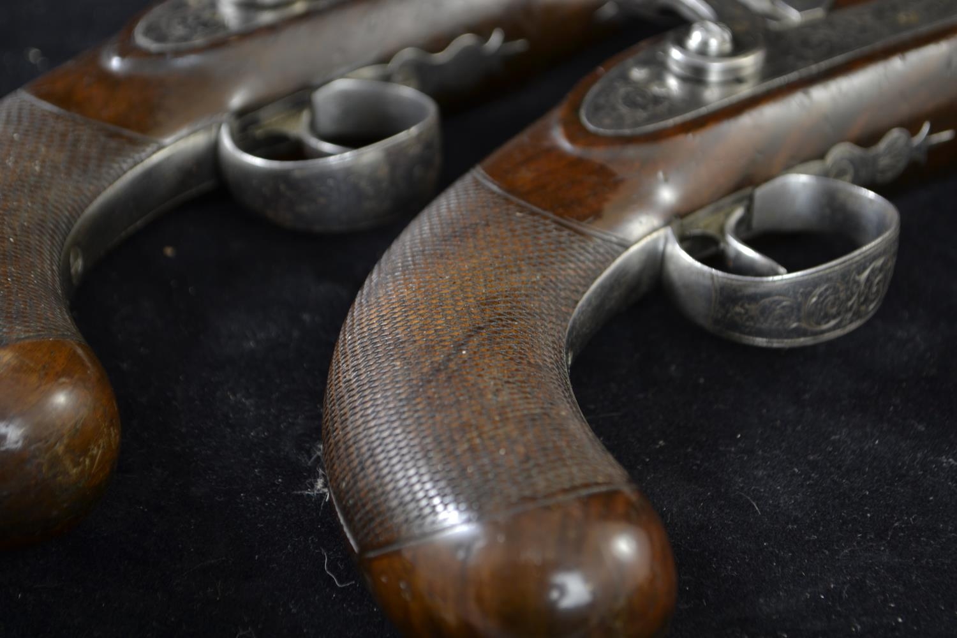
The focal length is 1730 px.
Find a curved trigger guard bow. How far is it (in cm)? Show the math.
Location: (777, 288)
Edges: (677, 305), (899, 227)
Size in pixels = √((899 - 677)² + (305 - 227)²) = 235 px
Physical size ≈ 5.2 cm
Depth = focal length · physical size / size in pixels = 1730 · 5.2 / 235 = 38.3 cm
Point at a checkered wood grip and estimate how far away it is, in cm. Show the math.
Location: (461, 373)
Edges: (404, 542), (519, 207)
Size in pixels = √((519 - 404)² + (542 - 207)²) = 354 px
Physical size ≈ 6.8 cm
Depth = focal length · physical size / size in pixels = 1730 · 6.8 / 354 = 33.2 cm
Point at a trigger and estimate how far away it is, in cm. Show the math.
Location: (746, 252)
Edges: (725, 224), (765, 275)
Size in pixels = √((765 - 725)² + (275 - 224)²) = 65 px
Physical size ≈ 1.4 cm
Depth = focal length · physical size / size in pixels = 1730 · 1.4 / 65 = 37.3 cm
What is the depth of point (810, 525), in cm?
36.0
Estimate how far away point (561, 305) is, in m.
0.357
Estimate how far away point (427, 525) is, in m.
0.306
